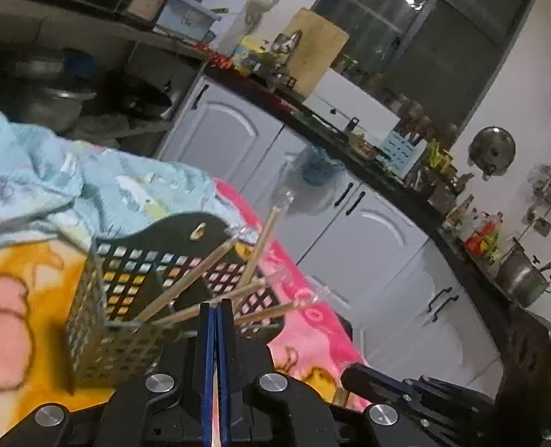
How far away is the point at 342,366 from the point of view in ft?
1.730

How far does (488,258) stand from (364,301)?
0.719m

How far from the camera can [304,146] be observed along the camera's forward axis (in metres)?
1.460

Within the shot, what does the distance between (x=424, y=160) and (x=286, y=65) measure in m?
0.936

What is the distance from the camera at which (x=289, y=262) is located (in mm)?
703

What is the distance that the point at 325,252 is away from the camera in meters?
1.600

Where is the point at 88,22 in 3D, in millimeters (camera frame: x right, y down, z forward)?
(-395, -462, 607)

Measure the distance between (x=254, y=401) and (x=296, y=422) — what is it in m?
0.013

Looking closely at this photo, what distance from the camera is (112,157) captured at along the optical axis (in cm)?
59.2

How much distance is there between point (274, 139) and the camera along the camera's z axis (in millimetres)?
1469

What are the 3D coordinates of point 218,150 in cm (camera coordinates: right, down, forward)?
(-24.8, -32.9, 152.4)

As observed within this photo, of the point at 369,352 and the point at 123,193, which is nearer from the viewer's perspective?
the point at 123,193

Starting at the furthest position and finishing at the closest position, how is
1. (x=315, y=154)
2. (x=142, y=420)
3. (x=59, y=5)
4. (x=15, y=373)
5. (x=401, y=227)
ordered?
1. (x=401, y=227)
2. (x=315, y=154)
3. (x=59, y=5)
4. (x=15, y=373)
5. (x=142, y=420)

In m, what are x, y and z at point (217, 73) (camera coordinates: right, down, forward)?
(-0.232, -0.657, 1.410)

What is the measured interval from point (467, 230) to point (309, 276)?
37.36 inches

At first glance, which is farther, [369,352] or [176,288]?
[369,352]

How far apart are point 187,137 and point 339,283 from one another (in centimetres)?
98.1

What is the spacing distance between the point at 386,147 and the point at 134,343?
1.904 meters

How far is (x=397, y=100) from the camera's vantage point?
6.186ft

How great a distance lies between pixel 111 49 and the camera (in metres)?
1.258

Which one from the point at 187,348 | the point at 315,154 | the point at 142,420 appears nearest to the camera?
the point at 142,420

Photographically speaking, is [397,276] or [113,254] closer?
[113,254]

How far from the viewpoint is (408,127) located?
74.31 inches
